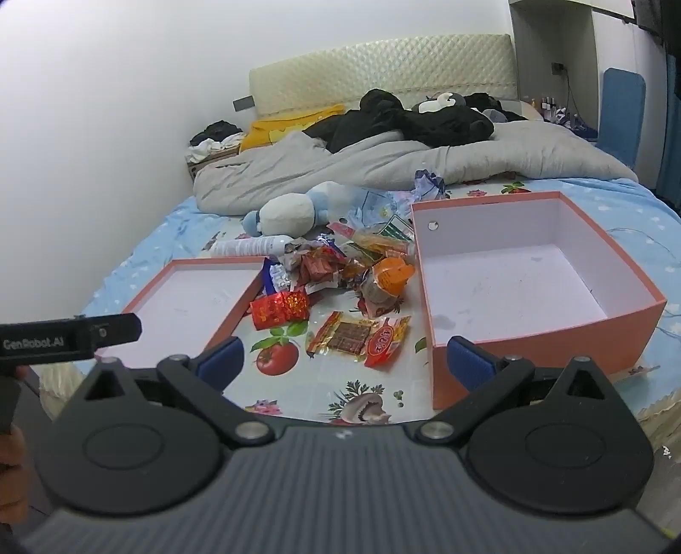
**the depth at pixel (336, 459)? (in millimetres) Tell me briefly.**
The range from the camera to pixel (336, 459) is 48 millimetres.

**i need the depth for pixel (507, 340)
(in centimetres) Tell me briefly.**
The camera is separated from pixel (507, 340) by 26.3 centimetres.

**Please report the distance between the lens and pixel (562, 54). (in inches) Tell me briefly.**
From where the picture was taken, pixel (562, 54) is about 55.8 inches away.

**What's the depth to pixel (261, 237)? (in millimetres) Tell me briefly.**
Along the camera's viewing axis, pixel (261, 237) is 698 millimetres out.

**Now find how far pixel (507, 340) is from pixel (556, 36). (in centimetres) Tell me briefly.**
The straight-line distance between pixel (556, 36) and pixel (507, 340) is 234.4 centimetres.

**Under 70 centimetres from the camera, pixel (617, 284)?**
Yes.

